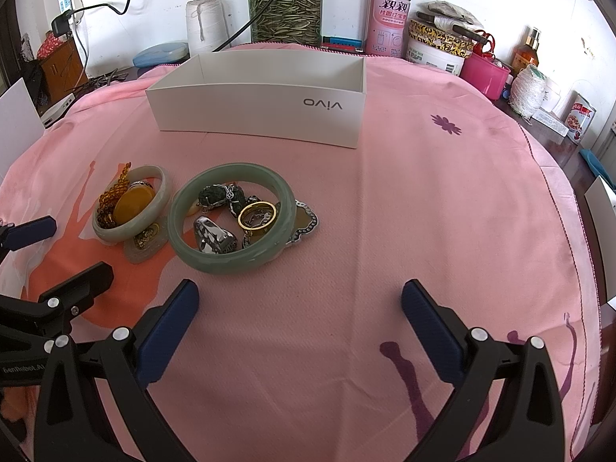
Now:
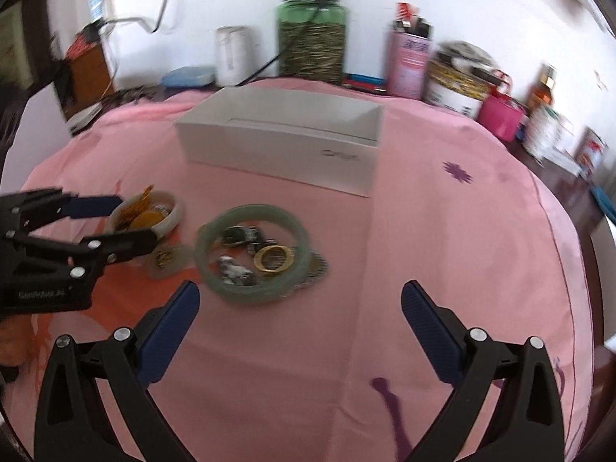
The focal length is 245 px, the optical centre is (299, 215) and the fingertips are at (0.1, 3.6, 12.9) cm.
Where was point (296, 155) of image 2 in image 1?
[275, 109]
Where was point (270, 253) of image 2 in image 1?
[253, 212]
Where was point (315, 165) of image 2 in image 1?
[296, 119]
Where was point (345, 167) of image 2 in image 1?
[328, 119]
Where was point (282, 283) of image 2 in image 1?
[269, 245]
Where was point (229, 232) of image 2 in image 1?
[207, 191]
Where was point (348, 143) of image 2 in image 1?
[331, 90]
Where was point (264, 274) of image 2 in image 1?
[249, 235]
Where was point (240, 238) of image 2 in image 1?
[219, 198]
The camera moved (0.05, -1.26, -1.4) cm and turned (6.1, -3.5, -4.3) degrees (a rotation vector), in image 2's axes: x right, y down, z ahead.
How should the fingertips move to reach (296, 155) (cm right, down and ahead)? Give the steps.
Match in image 1: (275, 109)
Lens distortion: too large to triangulate
Depth ≈ 18.4 cm
Right of the camera = (x - centre x) · depth / focal length = (296 - 299) · 18.4 / 245 = -0.2 cm
Down from the camera = (y - centre y) · depth / focal length = (155 - 215) · 18.4 / 245 = -4.5 cm
From the fingertips = (right, down, depth) - fingertips = (-0.2, -4.5, 18.4) - (0.1, 3.6, 12.9) = (-0.3, -8.1, 5.5) cm
Between the fingers? no
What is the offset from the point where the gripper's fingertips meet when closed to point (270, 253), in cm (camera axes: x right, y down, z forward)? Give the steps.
Match in image 1: (253, 212)
Lens distortion: small
With the camera's turn undone = (253, 212) rotated by (-6.1, 3.5, 4.3) degrees = (268, 235)
Shift in y = 235 - 253 = -18 px
Pixels from centre = 235 - 215 = 20 px
Depth = (focal length · move down - pixels from centre · move ahead) / shift = (245 · (-1.26) - 20 · (-1.4)) / (-18) = (-308.7 - (-28)) / (-18) = -280.7 / (-18) = 15.6 cm
Right of the camera = (x - centre x) · depth / focal length = (270 - 299) · 15.6 / 245 = -1.8 cm
Down from the camera = (y - centre y) · depth / focal length = (253 - 215) · 15.6 / 245 = 2.4 cm
From the fingertips = (right, down, depth) - fingertips = (-1.8, 2.4, 15.6) - (0.1, 3.6, 12.9) = (-1.9, -1.2, 2.7) cm
Between the fingers? no
